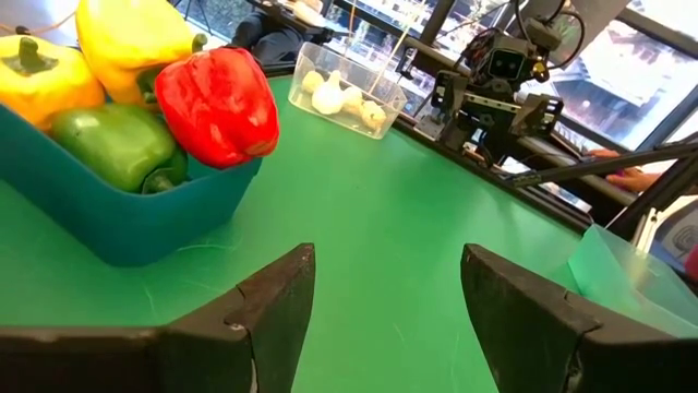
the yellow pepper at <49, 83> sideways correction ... 21 cm left
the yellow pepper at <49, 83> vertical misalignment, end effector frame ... 5 cm up
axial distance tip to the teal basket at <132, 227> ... 10 cm
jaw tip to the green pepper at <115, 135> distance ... 21 cm
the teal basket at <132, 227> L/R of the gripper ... left
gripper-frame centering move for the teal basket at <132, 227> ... 14 cm left, 3 cm down
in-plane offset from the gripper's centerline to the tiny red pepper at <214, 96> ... 10 cm left, 4 cm up
